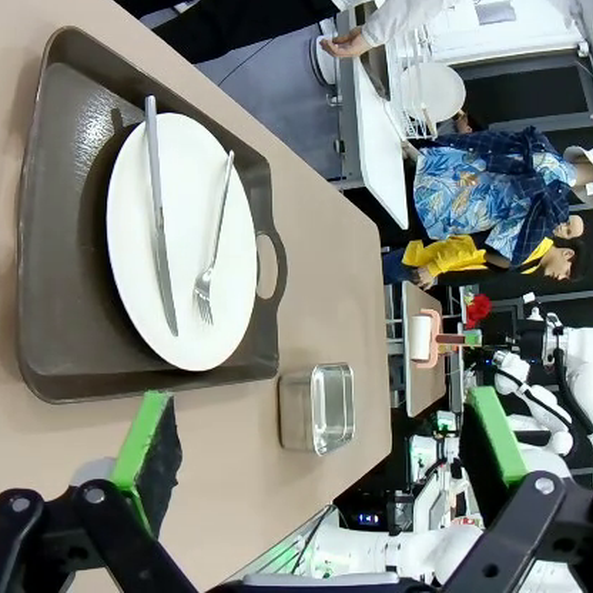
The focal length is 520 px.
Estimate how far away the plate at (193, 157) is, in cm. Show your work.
Physical span ≈ 25.0 cm
Opposite edges: (160, 114), (202, 369)
Span in pixels = √((202 - 160)² + (369 - 114)²) = 258 px
Distance = focal length · physical span / span in pixels = 520 · 25.0 / 258 = 50.4 cm
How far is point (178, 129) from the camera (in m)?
0.50
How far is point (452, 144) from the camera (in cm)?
206.5
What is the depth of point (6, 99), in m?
0.32
